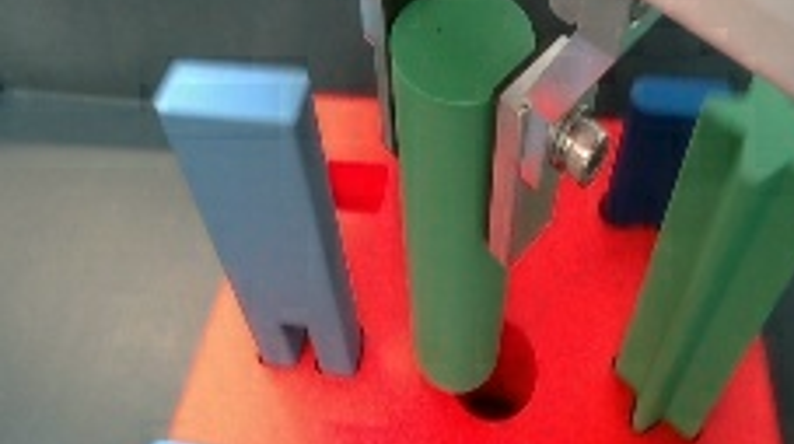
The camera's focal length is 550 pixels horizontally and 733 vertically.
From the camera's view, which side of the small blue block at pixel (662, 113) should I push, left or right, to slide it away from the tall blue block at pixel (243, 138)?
left
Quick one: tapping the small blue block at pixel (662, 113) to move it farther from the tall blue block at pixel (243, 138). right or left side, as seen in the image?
left
